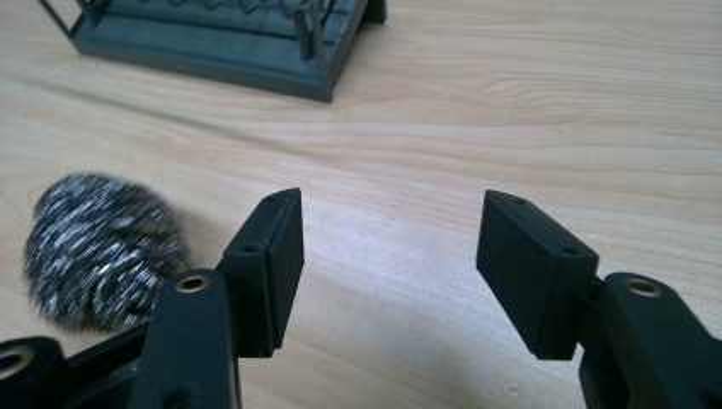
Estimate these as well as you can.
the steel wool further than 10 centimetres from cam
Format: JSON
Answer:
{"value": true}
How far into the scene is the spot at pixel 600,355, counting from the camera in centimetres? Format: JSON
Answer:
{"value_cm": 6.6}
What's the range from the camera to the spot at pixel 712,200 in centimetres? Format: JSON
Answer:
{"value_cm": 15.3}
